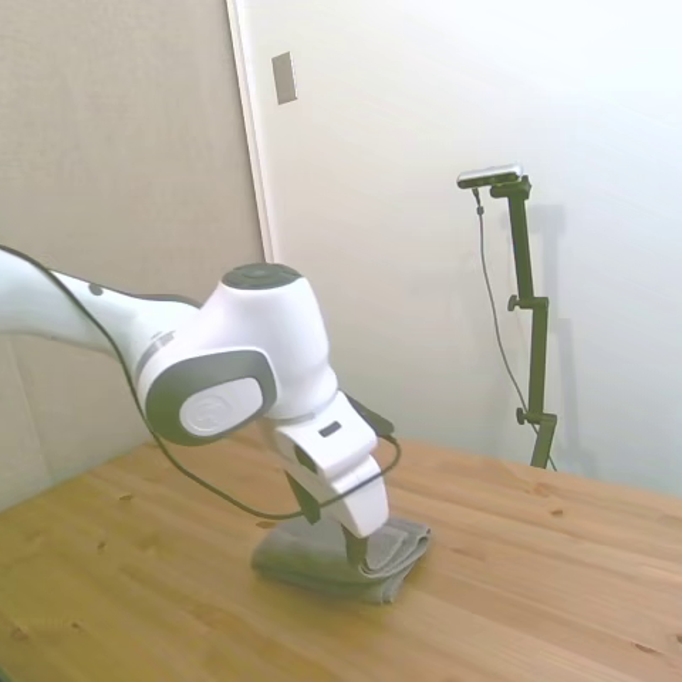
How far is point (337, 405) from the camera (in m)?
0.532
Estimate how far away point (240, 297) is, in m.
0.459
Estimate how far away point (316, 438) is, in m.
0.507
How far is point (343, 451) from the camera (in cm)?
49.6
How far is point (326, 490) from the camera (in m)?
0.551
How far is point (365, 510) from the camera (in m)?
0.511
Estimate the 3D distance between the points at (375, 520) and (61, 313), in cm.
34.1
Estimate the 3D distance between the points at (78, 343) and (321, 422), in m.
0.236
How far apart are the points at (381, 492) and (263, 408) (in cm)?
14.1
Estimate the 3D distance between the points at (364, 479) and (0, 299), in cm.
33.2
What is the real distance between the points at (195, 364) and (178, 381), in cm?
1.9
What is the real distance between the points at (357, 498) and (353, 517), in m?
0.022
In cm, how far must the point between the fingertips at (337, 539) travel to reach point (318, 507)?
4.4
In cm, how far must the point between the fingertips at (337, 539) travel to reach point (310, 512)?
4.5
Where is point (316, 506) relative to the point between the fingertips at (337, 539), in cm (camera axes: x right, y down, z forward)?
-2.5, -3.2, 2.2
